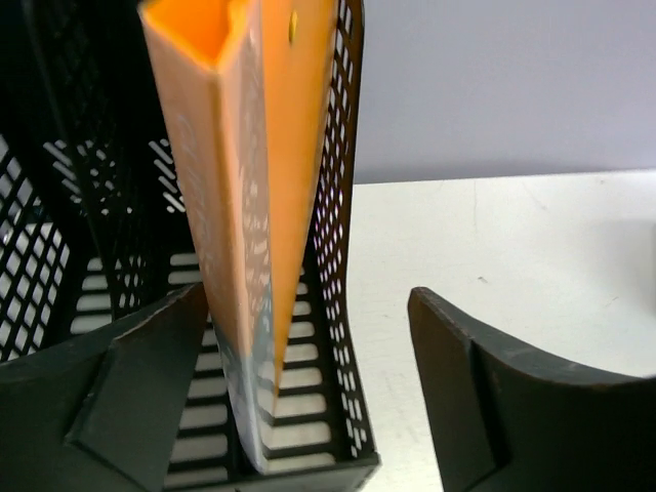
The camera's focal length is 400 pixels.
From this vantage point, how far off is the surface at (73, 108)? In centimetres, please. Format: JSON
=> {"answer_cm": 24.4}
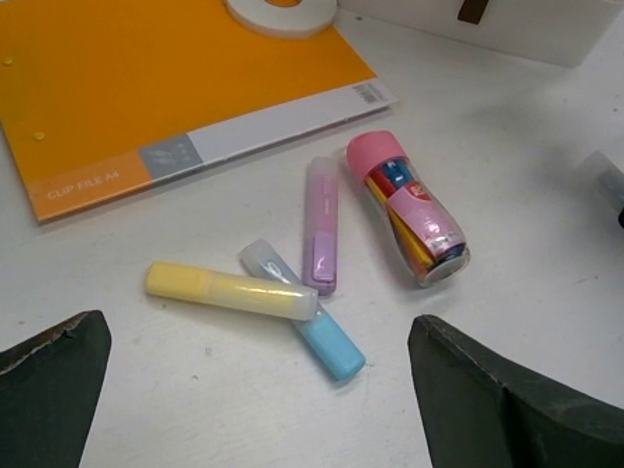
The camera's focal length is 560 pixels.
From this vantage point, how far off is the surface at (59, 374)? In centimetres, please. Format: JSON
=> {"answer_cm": 11.4}
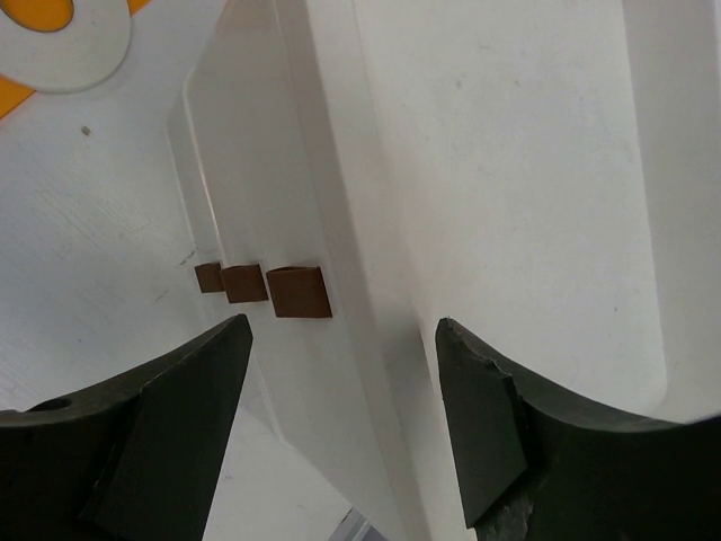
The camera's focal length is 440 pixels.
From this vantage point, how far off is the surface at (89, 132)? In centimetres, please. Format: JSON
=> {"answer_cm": 30.9}
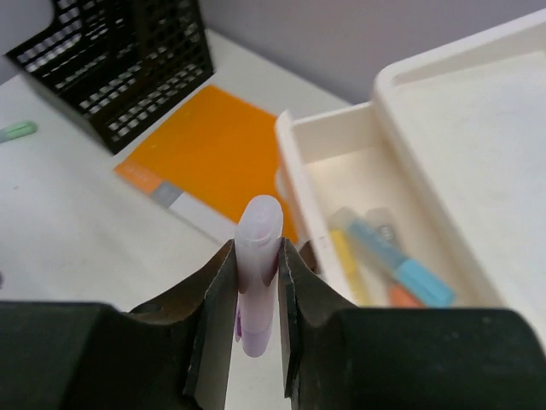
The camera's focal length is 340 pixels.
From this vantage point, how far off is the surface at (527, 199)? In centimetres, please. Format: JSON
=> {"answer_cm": 25.8}
